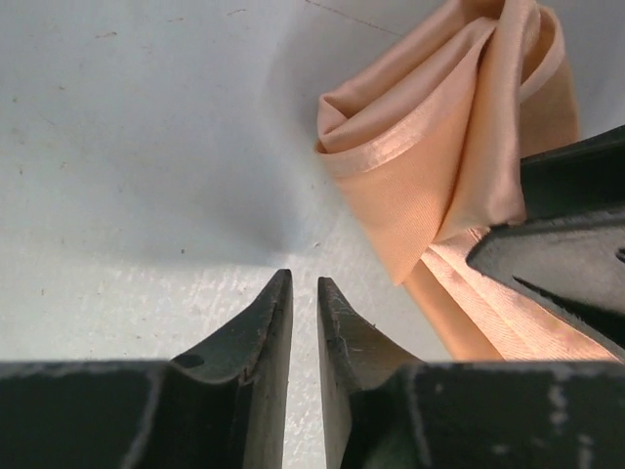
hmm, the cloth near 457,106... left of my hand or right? right
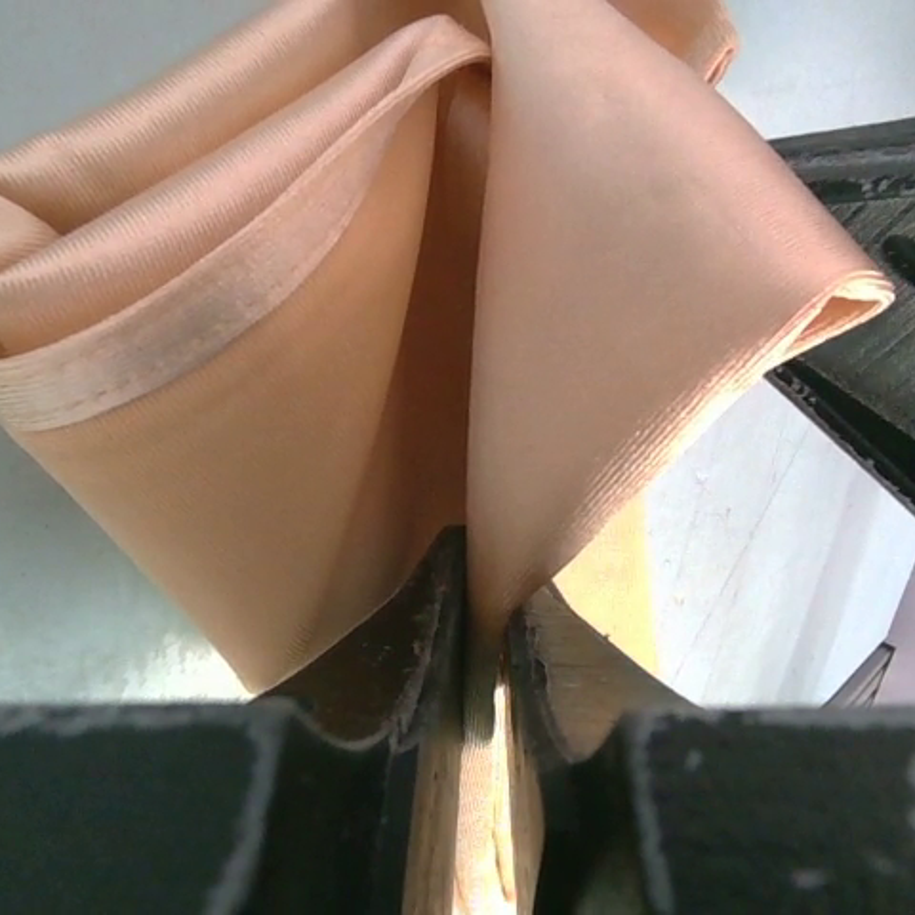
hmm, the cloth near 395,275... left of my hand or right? left
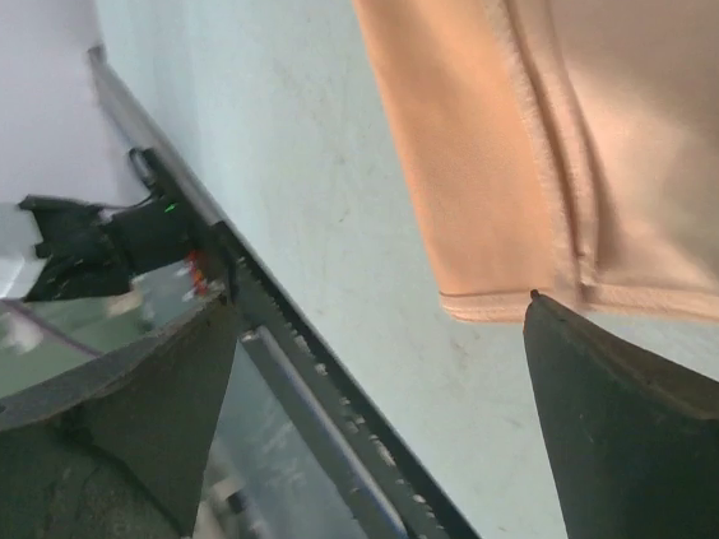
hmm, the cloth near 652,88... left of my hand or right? right
